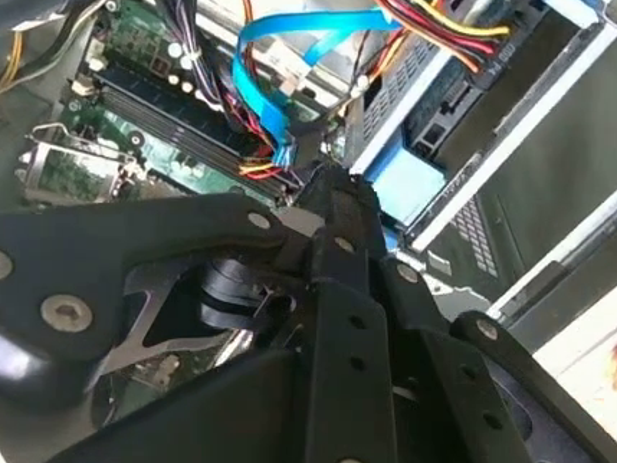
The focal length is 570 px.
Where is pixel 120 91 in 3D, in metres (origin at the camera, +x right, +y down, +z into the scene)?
(-0.109, -0.081, 0.328)

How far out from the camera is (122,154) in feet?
1.23

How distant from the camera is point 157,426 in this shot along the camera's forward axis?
0.07m

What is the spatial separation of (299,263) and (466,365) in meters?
0.04

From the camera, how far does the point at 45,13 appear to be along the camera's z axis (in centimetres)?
24.5

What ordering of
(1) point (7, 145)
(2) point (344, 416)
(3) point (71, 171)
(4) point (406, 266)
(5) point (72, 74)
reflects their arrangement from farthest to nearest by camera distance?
1. (3) point (71, 171)
2. (5) point (72, 74)
3. (1) point (7, 145)
4. (4) point (406, 266)
5. (2) point (344, 416)

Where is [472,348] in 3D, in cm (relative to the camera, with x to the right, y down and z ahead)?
(2.9, 2.1, 10.1)

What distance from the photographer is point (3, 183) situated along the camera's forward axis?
1.163 ft

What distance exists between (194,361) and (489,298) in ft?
0.94

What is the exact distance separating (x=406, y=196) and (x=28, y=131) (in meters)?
0.25

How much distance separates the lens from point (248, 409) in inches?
2.89

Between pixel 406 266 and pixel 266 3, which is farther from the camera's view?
pixel 266 3

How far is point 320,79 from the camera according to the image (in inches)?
13.91

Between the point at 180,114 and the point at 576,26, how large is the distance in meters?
0.22

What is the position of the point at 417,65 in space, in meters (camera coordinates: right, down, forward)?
(0.043, -0.066, 0.227)

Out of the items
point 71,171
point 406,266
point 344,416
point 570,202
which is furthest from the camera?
point 71,171

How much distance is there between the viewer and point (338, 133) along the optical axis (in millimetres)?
314

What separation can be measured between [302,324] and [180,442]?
32 mm

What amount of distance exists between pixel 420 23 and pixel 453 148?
0.05 m

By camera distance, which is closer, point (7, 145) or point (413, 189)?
point (413, 189)

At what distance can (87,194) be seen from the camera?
0.40 metres

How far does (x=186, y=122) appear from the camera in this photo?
13.06 inches

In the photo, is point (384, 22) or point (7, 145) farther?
point (7, 145)
